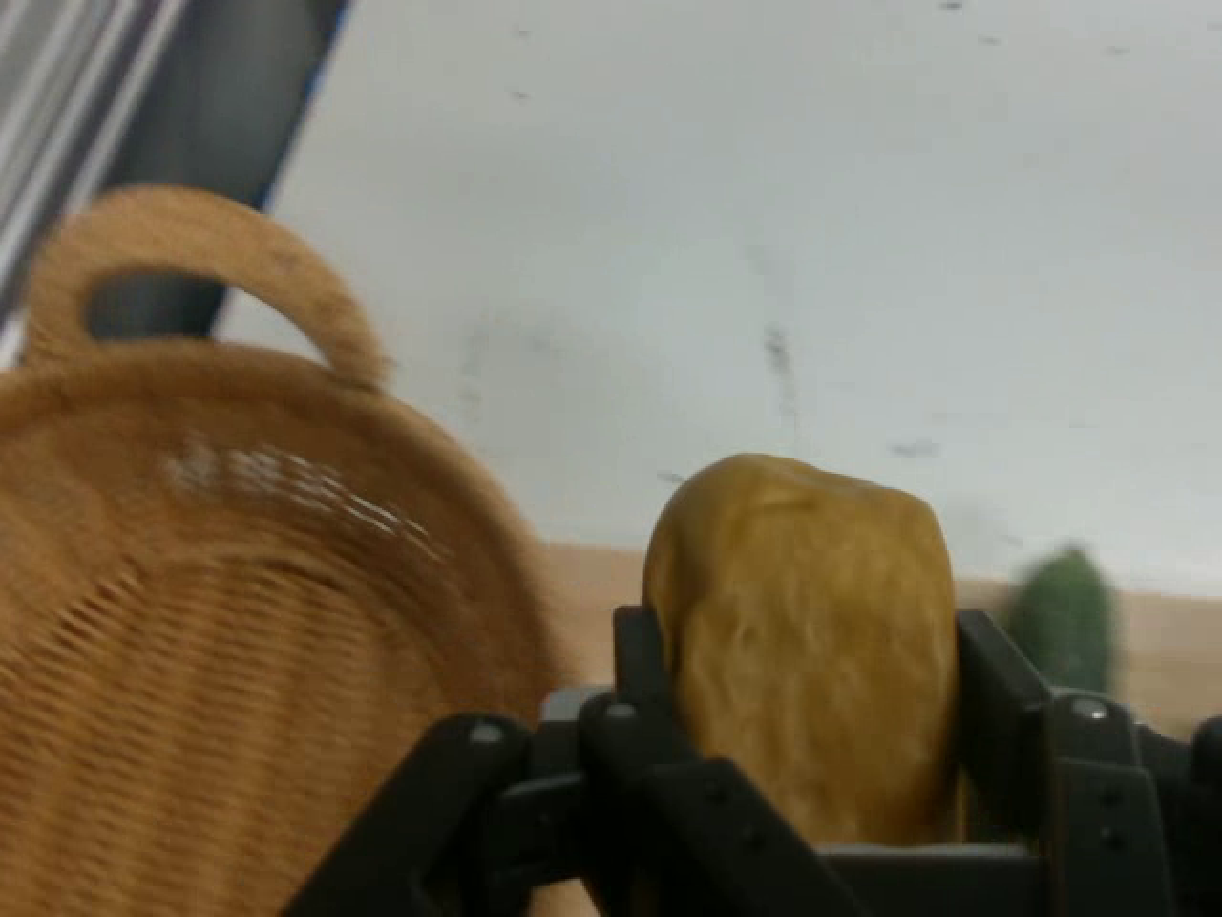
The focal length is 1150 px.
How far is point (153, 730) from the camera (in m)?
0.371
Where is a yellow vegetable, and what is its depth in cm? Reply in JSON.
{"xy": [799, 587], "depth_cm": 16.0}
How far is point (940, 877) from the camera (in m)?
0.109
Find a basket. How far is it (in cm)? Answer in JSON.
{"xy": [264, 574], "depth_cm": 38.8}
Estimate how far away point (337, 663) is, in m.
0.375
